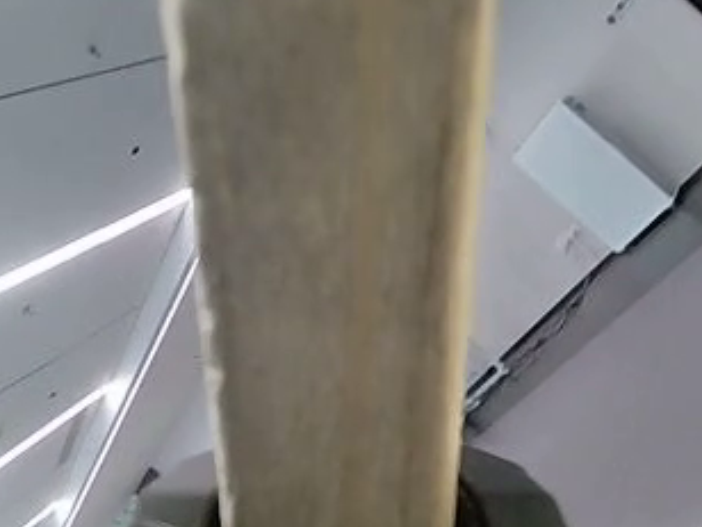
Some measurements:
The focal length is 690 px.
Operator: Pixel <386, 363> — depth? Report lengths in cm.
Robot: 6.0
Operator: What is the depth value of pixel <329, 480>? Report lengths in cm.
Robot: 6.2
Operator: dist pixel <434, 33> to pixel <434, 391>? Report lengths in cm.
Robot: 2.8
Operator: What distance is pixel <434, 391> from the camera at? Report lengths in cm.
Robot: 6.1
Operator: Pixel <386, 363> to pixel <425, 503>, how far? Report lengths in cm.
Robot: 1.4
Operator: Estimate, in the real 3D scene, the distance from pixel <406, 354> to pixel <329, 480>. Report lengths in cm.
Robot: 1.4
